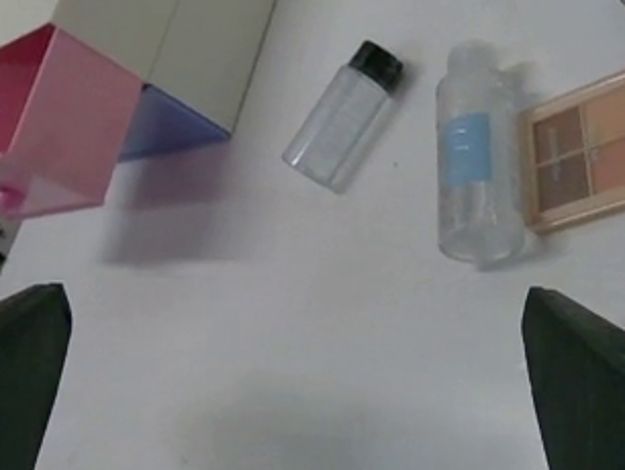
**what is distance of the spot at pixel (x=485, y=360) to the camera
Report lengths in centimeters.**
Close to 37.6 centimeters.

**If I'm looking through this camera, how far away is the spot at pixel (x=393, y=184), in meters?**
Roughly 0.466 meters from the viewpoint.

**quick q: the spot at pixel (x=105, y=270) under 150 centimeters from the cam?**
yes

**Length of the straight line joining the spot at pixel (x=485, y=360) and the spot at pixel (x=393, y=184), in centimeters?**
It comes to 13.0 centimeters.

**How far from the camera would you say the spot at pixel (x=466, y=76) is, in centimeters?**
Somewhere near 40.8 centimeters.

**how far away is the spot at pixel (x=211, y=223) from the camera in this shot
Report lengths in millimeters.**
That's 584 millimeters.

